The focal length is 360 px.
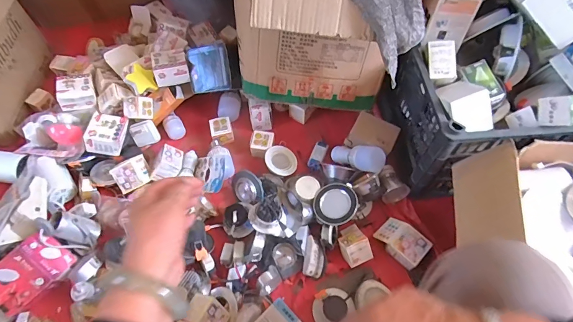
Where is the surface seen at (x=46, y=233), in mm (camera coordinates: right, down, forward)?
(-506, 153, 754)

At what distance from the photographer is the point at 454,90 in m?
0.69

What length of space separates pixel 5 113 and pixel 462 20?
112.8 centimetres

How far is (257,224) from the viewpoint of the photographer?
78.0 cm

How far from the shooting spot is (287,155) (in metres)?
0.92

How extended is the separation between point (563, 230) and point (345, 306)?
0.42m

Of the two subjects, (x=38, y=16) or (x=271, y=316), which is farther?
(x=38, y=16)

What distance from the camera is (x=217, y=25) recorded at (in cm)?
112.4

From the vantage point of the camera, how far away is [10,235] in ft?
2.47

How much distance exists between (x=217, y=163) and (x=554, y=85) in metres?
0.75

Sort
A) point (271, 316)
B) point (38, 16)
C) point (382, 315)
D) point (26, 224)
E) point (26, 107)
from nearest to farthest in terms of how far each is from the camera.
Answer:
point (382, 315) < point (271, 316) < point (26, 224) < point (26, 107) < point (38, 16)

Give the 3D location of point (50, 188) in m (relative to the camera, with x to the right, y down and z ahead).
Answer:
(-0.549, 0.064, 0.833)

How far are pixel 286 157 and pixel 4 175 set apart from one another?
70.6 cm

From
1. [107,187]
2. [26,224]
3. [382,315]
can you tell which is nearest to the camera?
[382,315]

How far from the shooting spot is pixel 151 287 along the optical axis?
297mm

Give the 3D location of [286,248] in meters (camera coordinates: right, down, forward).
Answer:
(-0.001, 0.196, 0.814)

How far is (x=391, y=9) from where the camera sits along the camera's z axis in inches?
24.33

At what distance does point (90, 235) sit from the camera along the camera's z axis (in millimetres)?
791

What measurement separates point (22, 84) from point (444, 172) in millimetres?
1134

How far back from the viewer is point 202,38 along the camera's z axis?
110.7 centimetres

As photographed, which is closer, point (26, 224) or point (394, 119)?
point (26, 224)

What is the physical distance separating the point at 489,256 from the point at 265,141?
25.15 inches

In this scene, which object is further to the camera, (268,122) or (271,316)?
(268,122)
